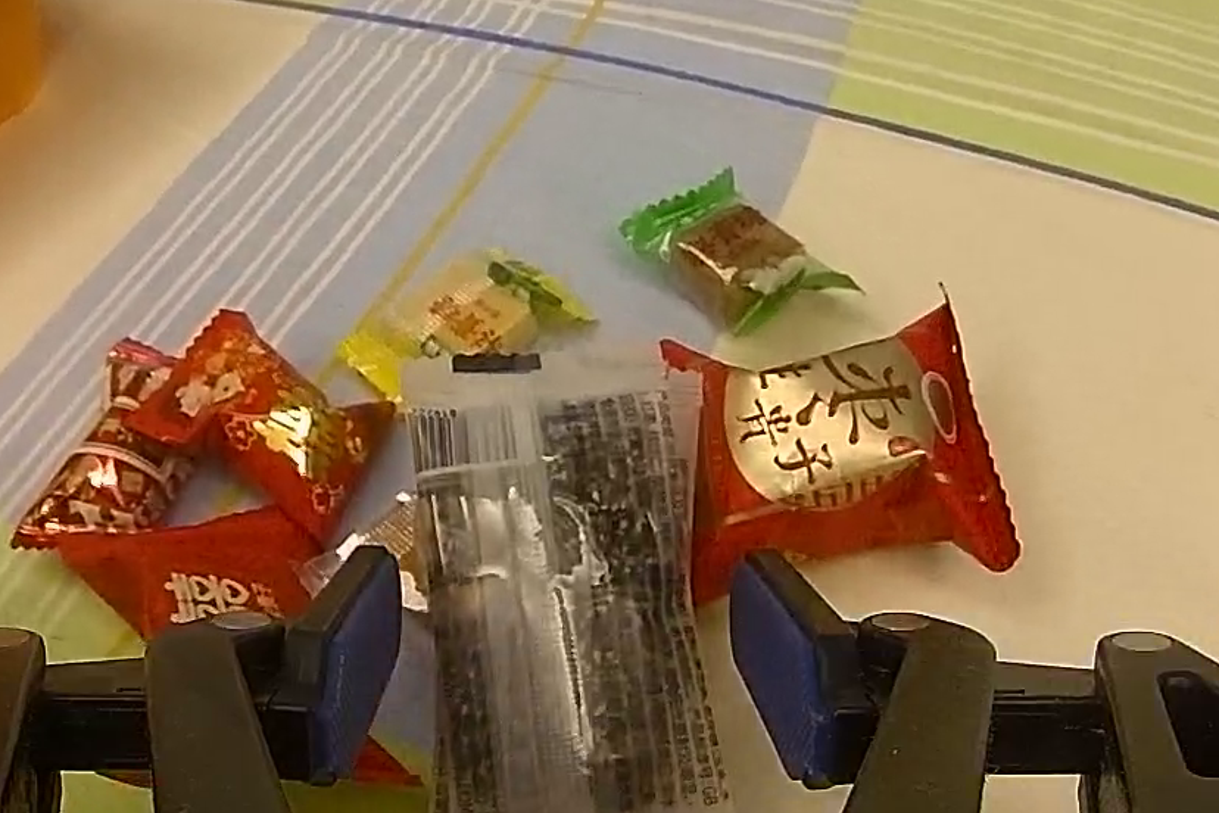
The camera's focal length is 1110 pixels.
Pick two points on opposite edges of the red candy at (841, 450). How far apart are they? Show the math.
Real size ≈ 4.8 cm
Edge pixels: (699, 468), (984, 433)
Size in pixels = √((984 − 699)² + (468 − 433)²) = 287 px
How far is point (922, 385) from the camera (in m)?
0.175
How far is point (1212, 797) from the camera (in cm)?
6.1
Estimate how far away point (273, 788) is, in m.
0.068
